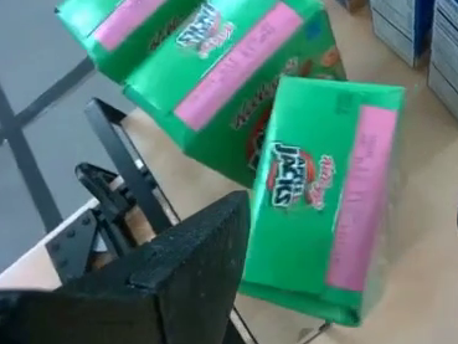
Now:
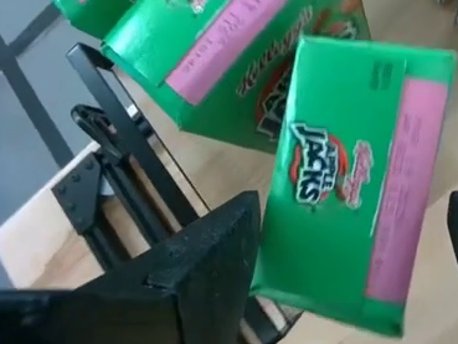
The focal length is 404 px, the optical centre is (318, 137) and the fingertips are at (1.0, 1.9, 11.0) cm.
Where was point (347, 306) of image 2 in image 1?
[309, 294]
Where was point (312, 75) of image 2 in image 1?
[288, 103]
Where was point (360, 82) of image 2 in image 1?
[326, 109]
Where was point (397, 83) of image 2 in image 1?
[356, 109]
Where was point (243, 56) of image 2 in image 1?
[239, 93]
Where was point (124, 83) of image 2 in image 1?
[132, 138]
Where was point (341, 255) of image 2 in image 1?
[307, 249]
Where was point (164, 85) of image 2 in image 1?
[172, 114]
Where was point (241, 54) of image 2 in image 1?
[237, 90]
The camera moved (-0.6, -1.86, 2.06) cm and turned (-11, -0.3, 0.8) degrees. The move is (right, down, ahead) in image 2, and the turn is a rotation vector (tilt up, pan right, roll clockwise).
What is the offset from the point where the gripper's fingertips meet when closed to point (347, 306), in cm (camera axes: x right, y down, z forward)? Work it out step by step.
In image 1: (309, 294)
Lens distortion: small
With the camera's turn undone = (309, 294) rotated by (11, 0.3, -0.8) degrees = (313, 210)
Shift in y = 210 − 306 = -96 px
Pixels from centre = 210 − 137 = 73 px
Depth = (focal length × move down − pixels from centre × move ahead) ÷ shift = (404 × (-1.86) − 73 × 2.06) ÷ (-96) = (-751.44 − 150.38) ÷ (-96) = -901.82 ÷ (-96) = 9.4 cm
Right of the camera = (x − centre x) × depth ÷ focal length = (347 − 318) × 9.4 ÷ 404 = 0.7 cm
Down from the camera = (y − centre y) × depth ÷ focal length = (306 − 137) × 9.4 ÷ 404 = 3.9 cm
From the fingertips = (right, down, depth) − fingertips = (0.7, 3.9, 9.4) − (1.0, 1.9, 11.0) = (-0.3, 2.0, -1.6) cm
Would the fingertips close on that exact spot? maybe
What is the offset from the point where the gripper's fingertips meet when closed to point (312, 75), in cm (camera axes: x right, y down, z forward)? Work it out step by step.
In image 1: (288, 103)
Lens distortion: small
With the camera's turn undone = (288, 103) rotated by (11, 0.3, -0.8) degrees = (288, 23)
Shift in y = 23 − 75 = -52 px
Pixels from centre = 23 − 137 = -114 px
Depth = (focal length × move down − pixels from centre × move ahead) ÷ shift = (404 × (-1.86) − (-114) × 2.06) ÷ (-52) = (-751.44 − (-234.84)) ÷ (-52) = -516.6 ÷ (-52) = 9.9 cm
Right of the camera = (x − centre x) × depth ÷ focal length = (312 − 318) × 9.9 ÷ 404 = -0.1 cm
Down from the camera = (y − centre y) × depth ÷ focal length = (75 − 137) × 9.9 ÷ 404 = -1.5 cm
From the fingertips = (right, down, depth) − fingertips = (-0.1, -1.5, 9.9) − (1.0, 1.9, 11.0) = (-1.1, -3.4, -1.1) cm
Would the fingertips close on that exact spot? no
